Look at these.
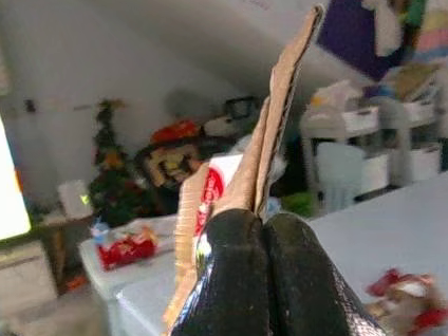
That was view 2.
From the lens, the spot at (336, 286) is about 6.7 centimeters away.
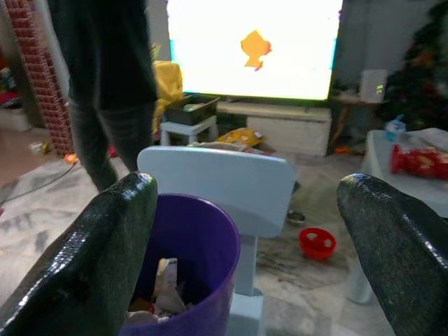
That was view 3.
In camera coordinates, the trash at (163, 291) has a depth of 56.5 centimeters.
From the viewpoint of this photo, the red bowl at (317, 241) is 120.8 centimeters away.
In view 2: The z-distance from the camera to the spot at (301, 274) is 6.8 centimeters.
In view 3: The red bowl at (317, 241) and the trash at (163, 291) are 83.0 centimeters apart.
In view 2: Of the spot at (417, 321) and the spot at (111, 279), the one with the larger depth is the spot at (111, 279).
